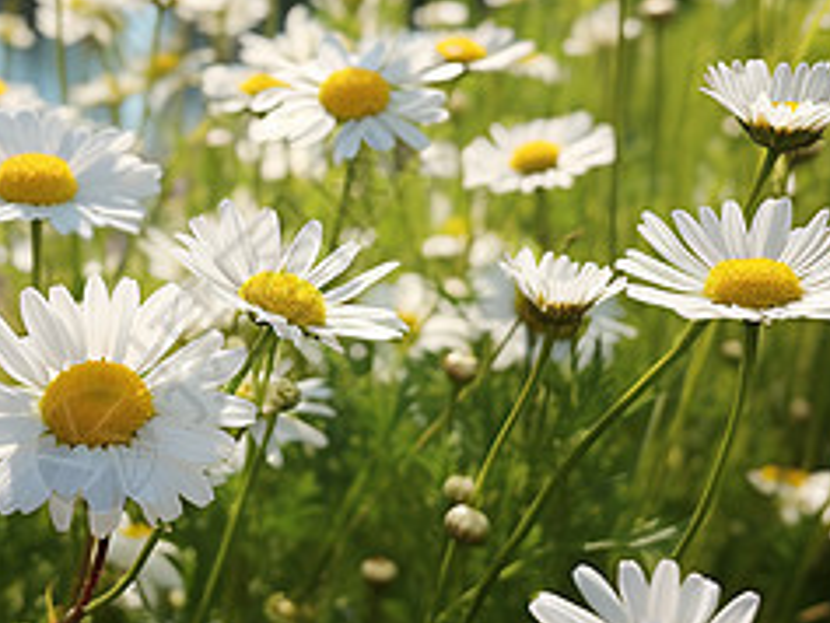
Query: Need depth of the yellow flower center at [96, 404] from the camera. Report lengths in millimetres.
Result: 306 millimetres.
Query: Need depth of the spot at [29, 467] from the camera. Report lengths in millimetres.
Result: 298 millimetres.
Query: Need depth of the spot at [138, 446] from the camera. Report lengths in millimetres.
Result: 303 millimetres.
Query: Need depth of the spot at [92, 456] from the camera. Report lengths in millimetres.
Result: 300 millimetres.
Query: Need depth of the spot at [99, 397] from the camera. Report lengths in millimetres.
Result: 306 millimetres.
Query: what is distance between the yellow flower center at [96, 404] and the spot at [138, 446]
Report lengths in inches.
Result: 0.3 inches.
